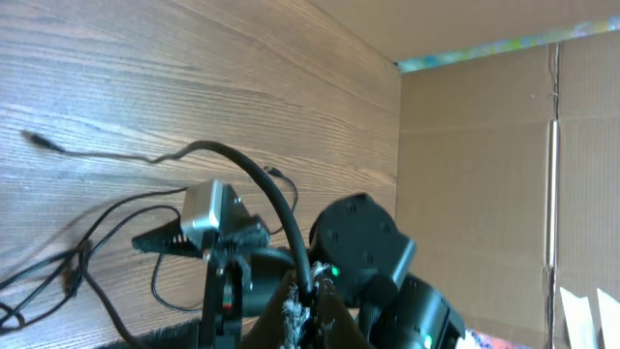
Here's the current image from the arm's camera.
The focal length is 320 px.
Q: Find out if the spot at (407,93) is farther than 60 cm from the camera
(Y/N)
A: Y.
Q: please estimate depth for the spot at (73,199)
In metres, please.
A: Approximately 0.406 m.
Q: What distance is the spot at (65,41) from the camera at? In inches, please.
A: Approximately 15.6 in.
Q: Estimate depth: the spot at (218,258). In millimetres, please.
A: Approximately 212 mm.
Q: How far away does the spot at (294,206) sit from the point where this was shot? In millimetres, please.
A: Approximately 717 mm.
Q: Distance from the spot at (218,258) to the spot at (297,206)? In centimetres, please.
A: Approximately 51.4 cm.
